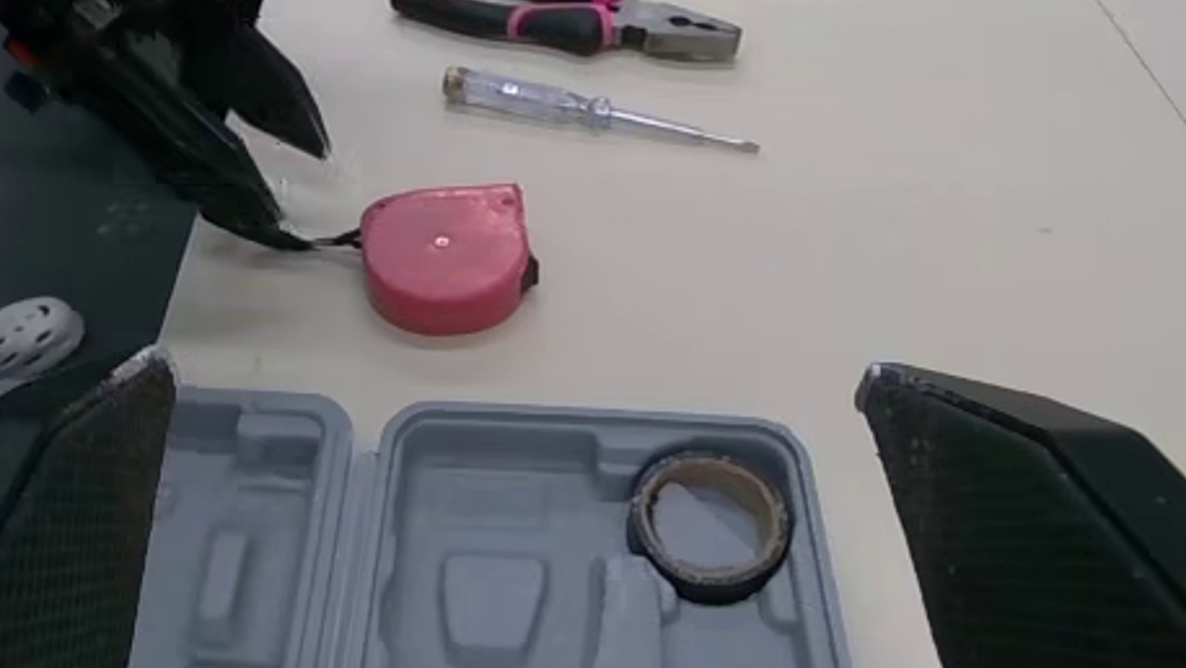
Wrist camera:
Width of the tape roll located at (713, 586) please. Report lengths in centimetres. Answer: 4.2 cm
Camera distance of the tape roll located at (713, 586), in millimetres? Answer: 262 mm
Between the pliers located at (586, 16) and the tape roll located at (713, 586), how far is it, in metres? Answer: 0.285 m
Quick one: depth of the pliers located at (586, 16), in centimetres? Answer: 46.0 cm
